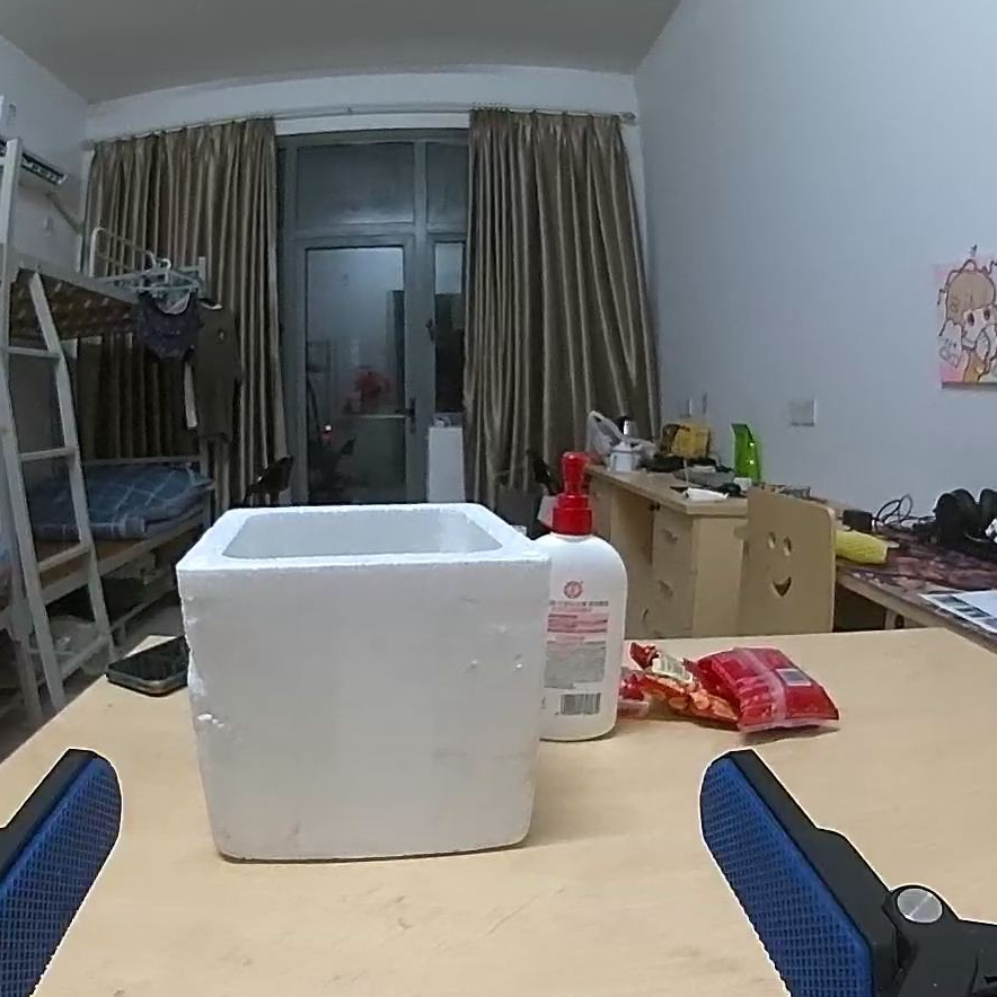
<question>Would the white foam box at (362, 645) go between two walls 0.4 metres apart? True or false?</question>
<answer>true</answer>
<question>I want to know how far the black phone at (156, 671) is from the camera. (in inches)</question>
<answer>22.2 inches</answer>
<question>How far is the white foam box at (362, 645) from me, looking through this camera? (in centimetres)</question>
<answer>31.0 centimetres</answer>
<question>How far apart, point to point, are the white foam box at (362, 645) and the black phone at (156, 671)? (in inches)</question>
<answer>12.8 inches</answer>
